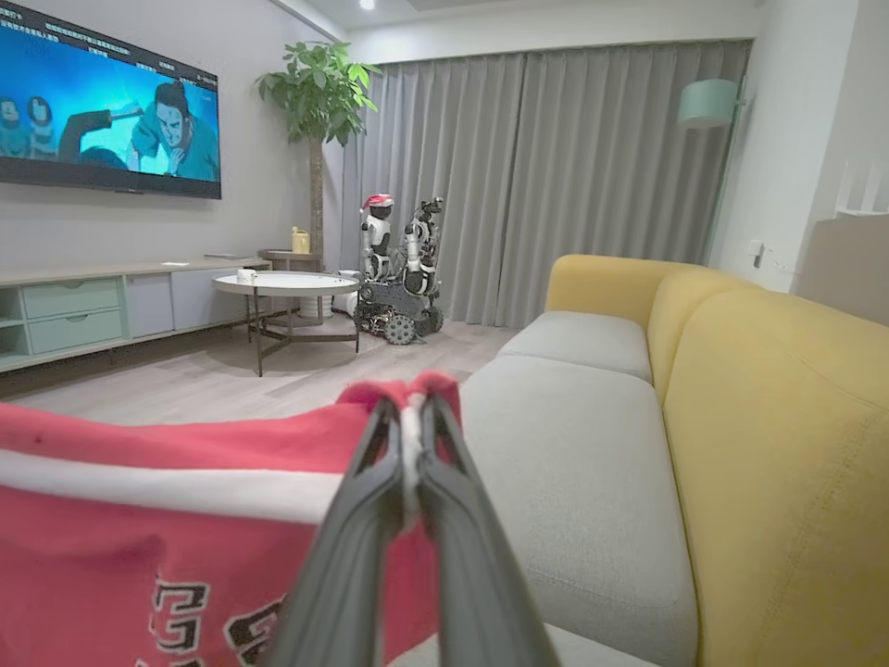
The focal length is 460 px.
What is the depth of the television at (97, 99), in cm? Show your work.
True size ~ 70.4 cm
Opposite edges: (91, 187), (103, 35)
Size in pixels = sqrt((103 - 91)**2 + (187 - 35)**2) = 152 px
Distance = focal length * true size / size in pixels = 460 * 70.4 / 152 = 213.1 cm
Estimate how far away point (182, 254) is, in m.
2.725
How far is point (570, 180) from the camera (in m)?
3.259
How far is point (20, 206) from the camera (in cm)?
195.9
